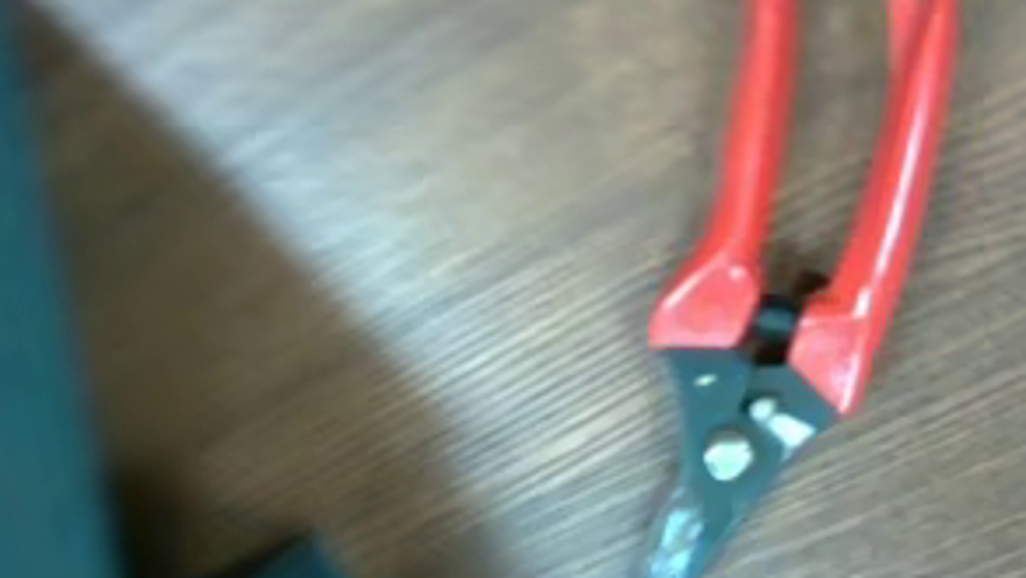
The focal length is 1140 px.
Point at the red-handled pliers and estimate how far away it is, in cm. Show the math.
Pixel: (768, 355)
Opposite edges: (676, 274), (883, 327)
Apparent size = √((883 − 676)² + (327 − 274)²) = 214 px
True size ≈ 4.7 cm
Distance = focal length × true size ÷ apparent size = 1140 × 4.7 ÷ 214 = 25.0 cm
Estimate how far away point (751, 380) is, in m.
0.258
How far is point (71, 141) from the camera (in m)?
0.286
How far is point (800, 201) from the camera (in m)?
0.261
